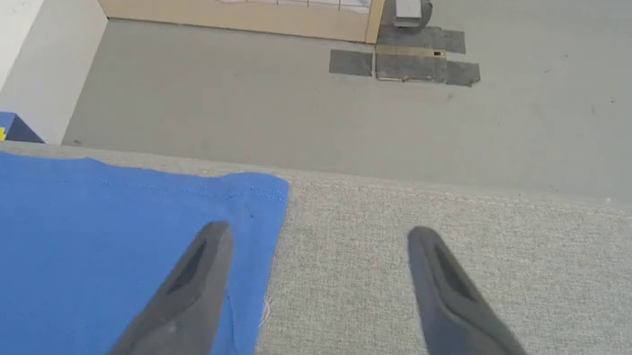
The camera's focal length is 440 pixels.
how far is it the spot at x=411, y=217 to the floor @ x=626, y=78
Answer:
roughly 0.706 metres
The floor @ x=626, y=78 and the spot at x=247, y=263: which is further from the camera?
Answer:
the floor @ x=626, y=78
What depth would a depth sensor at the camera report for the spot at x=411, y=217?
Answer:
roughly 0.267 metres
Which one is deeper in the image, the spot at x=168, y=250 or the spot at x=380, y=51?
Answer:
the spot at x=380, y=51
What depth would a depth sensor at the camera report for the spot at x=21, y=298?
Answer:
roughly 0.223 metres
